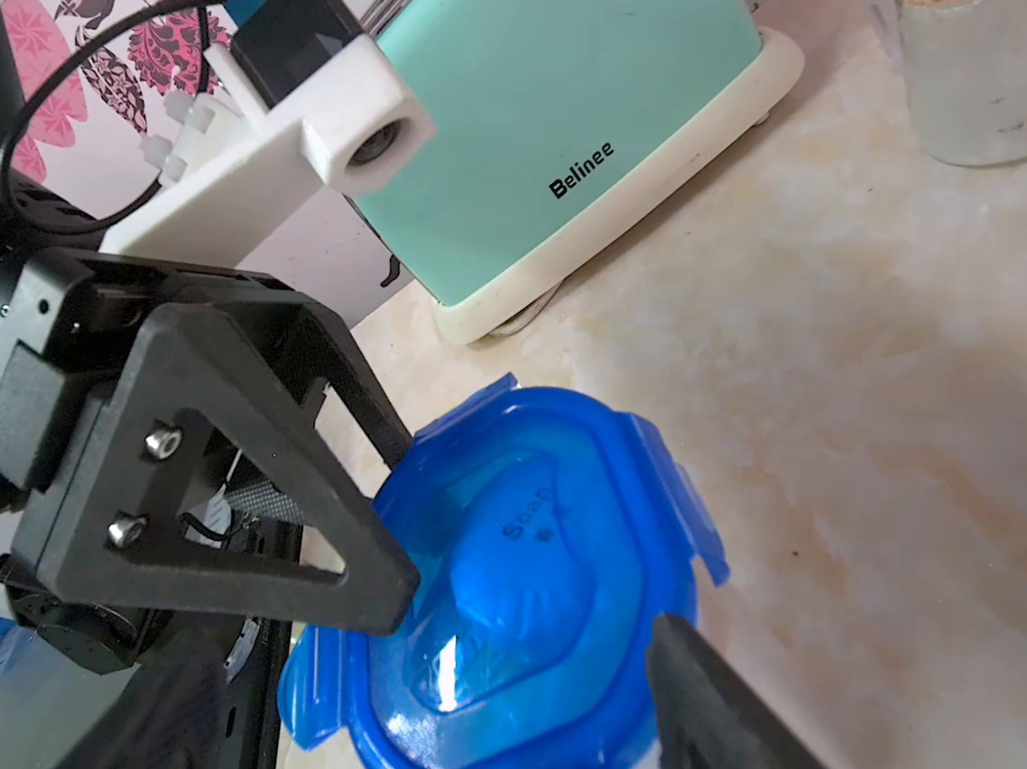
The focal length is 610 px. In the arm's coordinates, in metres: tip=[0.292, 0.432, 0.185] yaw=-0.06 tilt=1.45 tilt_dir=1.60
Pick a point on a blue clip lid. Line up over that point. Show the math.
Blue clip lid: pixel (541, 507)
Going straight down, the gripper lands at: (545, 739)
Gap right in the image ≈ 0.010 m
Gap up in the image ≈ 0.040 m
Image right, in the arm's axes = (cos(yaw), sin(yaw)) = (cos(-0.06), sin(-0.06)) = (0.998, -0.060)
Image up, in the arm's axes = (-sin(yaw), cos(yaw)) = (0.060, 0.998)
Move = gap right × image right + gap up × image up = 0.010 × (0.998, -0.060) + 0.040 × (0.060, 0.998) = (0.012, 0.039) m
Target = tip + move = (0.292, 0.432) + (0.012, 0.039) = (0.304, 0.471) m
Length of the move = √(0.012² + 0.039²) = 0.041 m
Already lined up (within 0.02 m)? 0.041 ≥ 0.02, so no
